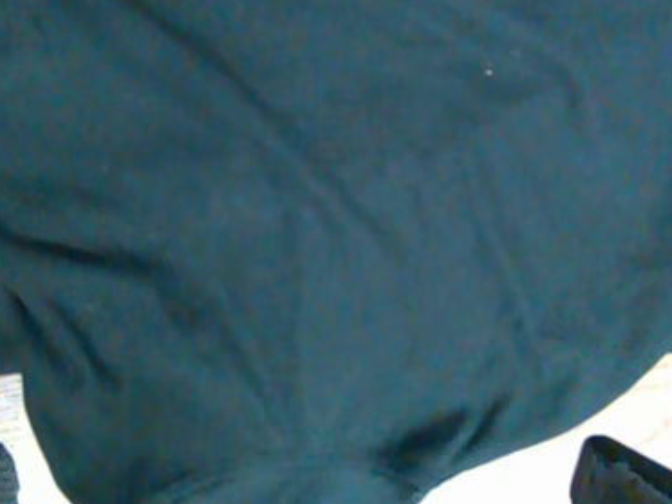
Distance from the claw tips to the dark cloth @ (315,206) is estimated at 23 centimeters.
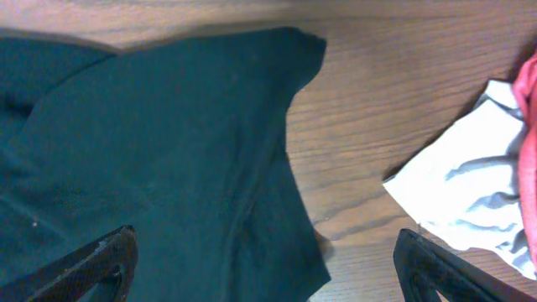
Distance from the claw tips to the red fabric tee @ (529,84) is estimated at 25 centimeters.
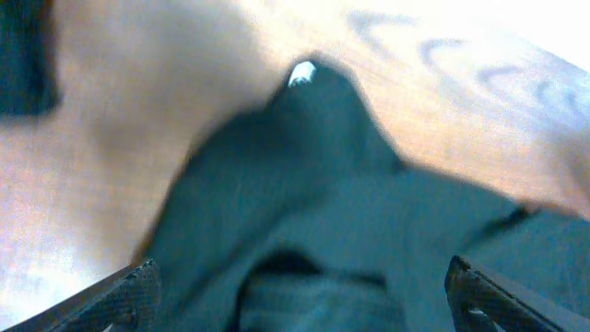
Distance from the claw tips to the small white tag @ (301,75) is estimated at 19 centimeters.
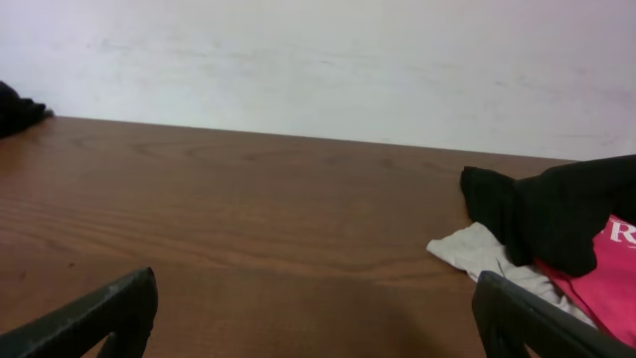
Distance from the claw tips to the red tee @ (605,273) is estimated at 32 centimeters.
